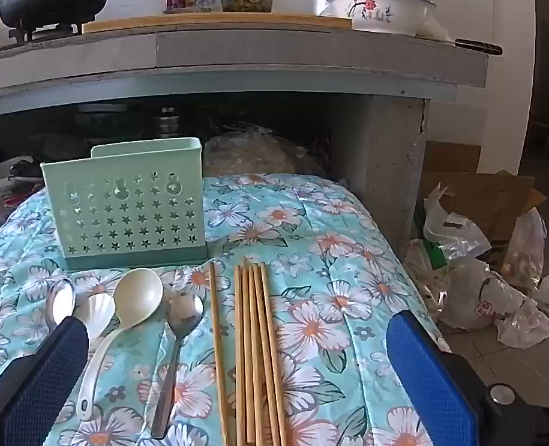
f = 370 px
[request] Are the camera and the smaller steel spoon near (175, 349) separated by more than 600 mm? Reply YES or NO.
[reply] NO
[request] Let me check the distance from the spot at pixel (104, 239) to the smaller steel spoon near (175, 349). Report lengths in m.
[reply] 0.170
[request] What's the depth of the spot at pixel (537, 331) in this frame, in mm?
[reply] 962
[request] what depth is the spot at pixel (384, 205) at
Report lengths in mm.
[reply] 749
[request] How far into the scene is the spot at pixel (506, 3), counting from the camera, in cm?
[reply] 105.1
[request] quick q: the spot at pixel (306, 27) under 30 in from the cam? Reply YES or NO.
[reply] YES
